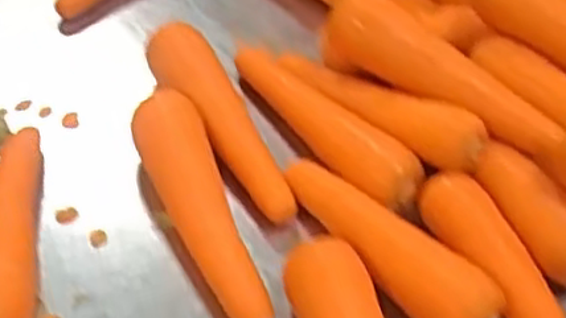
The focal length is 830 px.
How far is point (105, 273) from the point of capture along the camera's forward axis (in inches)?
21.41

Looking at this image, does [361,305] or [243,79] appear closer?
[361,305]

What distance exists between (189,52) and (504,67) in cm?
23.5

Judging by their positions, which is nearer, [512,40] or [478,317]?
[478,317]

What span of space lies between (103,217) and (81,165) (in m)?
0.050

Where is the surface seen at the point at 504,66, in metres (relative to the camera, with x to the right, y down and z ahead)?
(0.166, -0.069, 0.626)

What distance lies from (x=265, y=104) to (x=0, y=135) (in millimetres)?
201

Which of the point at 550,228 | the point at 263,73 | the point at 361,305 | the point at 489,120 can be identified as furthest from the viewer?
the point at 263,73

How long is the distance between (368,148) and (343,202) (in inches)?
2.16

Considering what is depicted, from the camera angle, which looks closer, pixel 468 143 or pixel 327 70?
pixel 468 143

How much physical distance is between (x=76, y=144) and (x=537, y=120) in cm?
33.3

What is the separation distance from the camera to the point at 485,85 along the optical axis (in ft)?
1.971

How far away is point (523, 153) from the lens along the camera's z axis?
0.583m

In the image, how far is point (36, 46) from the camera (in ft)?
2.228

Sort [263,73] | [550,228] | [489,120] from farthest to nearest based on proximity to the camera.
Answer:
1. [263,73]
2. [489,120]
3. [550,228]

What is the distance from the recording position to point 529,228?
0.555 meters

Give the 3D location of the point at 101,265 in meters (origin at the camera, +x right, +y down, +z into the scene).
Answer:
(-0.119, 0.070, 0.547)

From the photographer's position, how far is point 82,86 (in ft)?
2.131

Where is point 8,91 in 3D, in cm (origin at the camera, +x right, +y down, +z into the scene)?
(-21.3, -5.2, 64.5)

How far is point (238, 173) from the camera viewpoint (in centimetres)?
57.4

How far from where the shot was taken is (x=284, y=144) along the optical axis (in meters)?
0.630

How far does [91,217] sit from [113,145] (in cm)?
6.0

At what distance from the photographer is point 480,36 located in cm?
63.1
